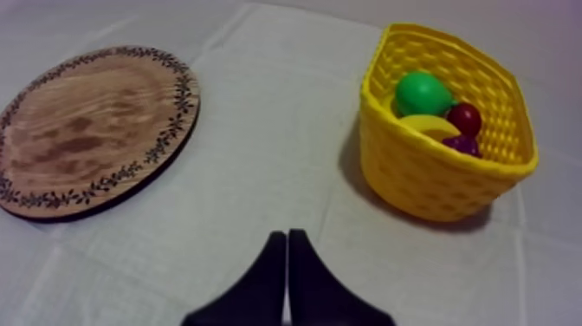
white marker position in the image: no white marker in view
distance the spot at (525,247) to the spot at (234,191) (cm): 32.0
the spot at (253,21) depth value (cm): 54.2
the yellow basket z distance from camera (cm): 25.8
